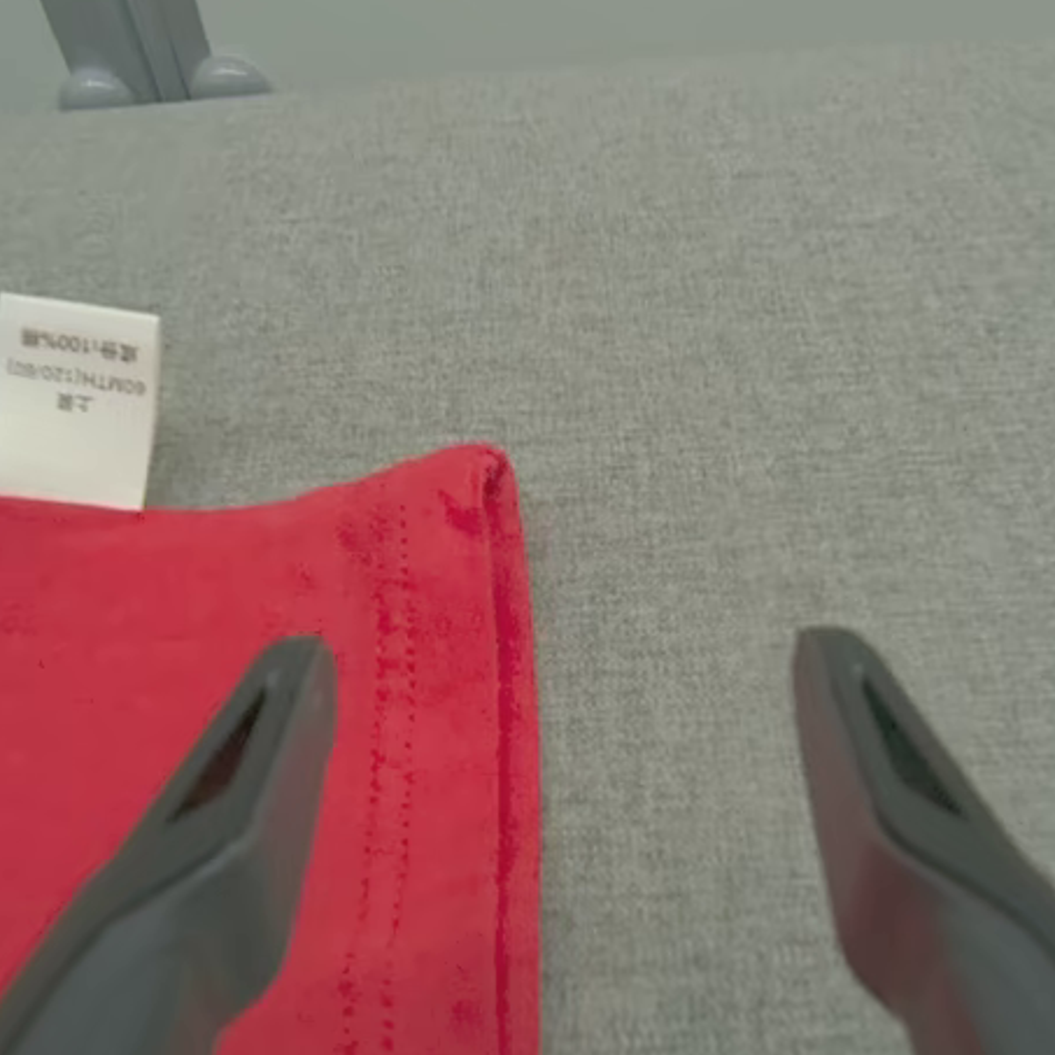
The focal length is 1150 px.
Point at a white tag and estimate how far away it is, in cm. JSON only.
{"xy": [71, 401], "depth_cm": 18.3}
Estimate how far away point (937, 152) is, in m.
0.252
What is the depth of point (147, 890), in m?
0.078
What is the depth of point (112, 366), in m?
0.184
